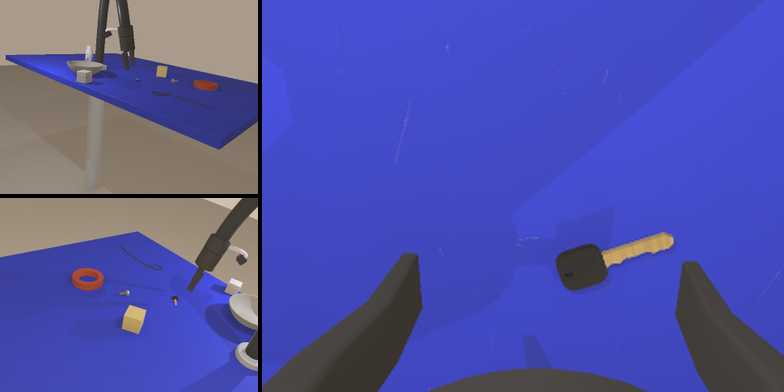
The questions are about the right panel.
1. Determine whether the key seen at <595, 261> is positioned at a distance of less than 30cm from the camera. Write 1 for yes and 0 for no.
1
2. How far does the camera sit from pixel <414, 74>? [centimetres]
19.2cm
3. Compute the norm of the vector from pixel <518, 239> to pixel <414, 74>. [centimetres]
7.9cm
4. Which would the camera see as farther away: pixel <559, 43> or pixel <518, 239>?
pixel <518, 239>
5. Let me know the depth of pixel <681, 6>. [centimetres]
18.6cm
6. Find the depth of pixel <761, 112>. [centimetres]
20.7cm
7. depth of pixel <410, 51>
[centimetres]
18.8cm
